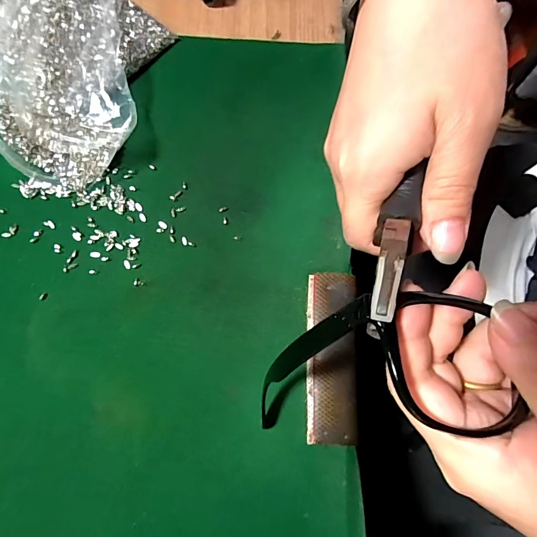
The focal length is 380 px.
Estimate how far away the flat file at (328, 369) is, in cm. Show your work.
Opposite edges: (332, 272), (332, 445)
Real span ≈ 12.4 cm
Apparent span = 445 - 272 = 173 px
Distance from the camera = focal length * real span / apparent span = 380 * 12.4 / 173 = 27.2 cm
